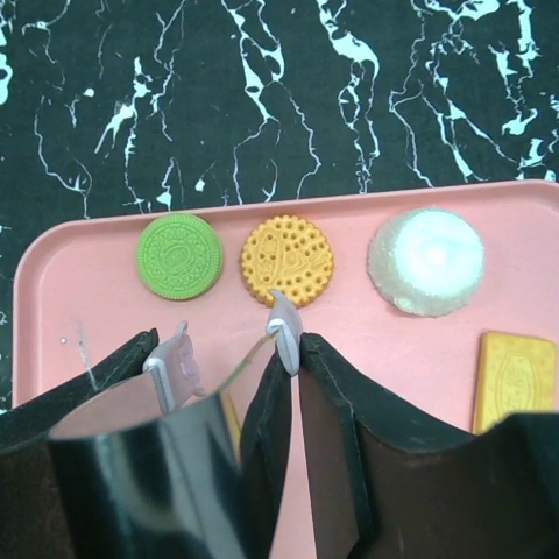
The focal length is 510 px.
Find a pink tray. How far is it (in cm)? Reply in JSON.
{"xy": [547, 296], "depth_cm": 25.9}
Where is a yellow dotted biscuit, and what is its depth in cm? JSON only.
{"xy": [287, 256], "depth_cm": 25.9}
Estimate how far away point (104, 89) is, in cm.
29.9
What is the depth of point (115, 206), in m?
0.284
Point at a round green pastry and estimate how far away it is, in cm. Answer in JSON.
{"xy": [177, 250], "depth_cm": 26.0}
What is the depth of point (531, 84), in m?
0.286
